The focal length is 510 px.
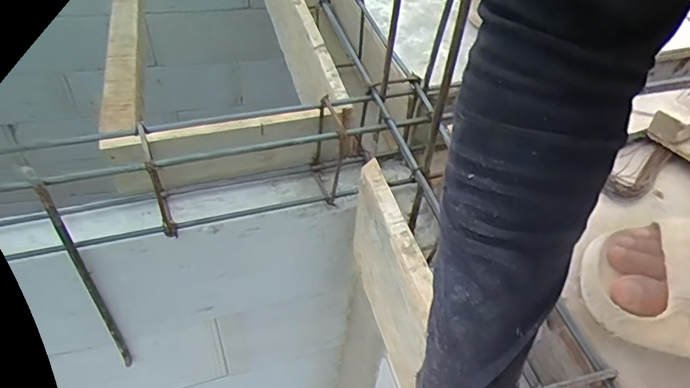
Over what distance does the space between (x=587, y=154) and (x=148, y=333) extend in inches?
25.86

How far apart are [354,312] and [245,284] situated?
207 mm

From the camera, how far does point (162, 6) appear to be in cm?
195.7

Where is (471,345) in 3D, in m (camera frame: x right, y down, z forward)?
(0.062, 0.075, 0.252)

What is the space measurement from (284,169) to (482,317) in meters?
0.456

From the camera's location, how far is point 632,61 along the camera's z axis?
0.249 m

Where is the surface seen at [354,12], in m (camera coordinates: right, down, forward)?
(0.014, -0.277, 0.775)

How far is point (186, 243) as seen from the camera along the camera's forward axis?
0.615m

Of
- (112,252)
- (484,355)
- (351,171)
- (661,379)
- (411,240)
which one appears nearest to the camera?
(484,355)

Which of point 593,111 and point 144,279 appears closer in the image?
point 593,111

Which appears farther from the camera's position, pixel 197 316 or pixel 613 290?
pixel 197 316

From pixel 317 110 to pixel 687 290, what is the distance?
40.7cm

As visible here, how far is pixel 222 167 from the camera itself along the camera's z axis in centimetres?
65.4

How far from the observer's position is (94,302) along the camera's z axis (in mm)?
631

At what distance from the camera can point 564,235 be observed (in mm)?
266

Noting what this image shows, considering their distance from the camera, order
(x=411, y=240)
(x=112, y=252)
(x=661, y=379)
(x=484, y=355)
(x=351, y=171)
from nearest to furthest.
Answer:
(x=484, y=355), (x=661, y=379), (x=411, y=240), (x=112, y=252), (x=351, y=171)

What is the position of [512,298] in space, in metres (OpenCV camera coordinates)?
(0.084, 0.052, 0.255)

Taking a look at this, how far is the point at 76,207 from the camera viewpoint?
60.5cm

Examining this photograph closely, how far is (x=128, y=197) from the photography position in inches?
24.60

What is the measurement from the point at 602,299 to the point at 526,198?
21.8 centimetres

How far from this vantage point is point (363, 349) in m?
0.844

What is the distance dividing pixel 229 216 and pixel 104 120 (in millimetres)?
185

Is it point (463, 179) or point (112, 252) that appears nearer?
point (463, 179)
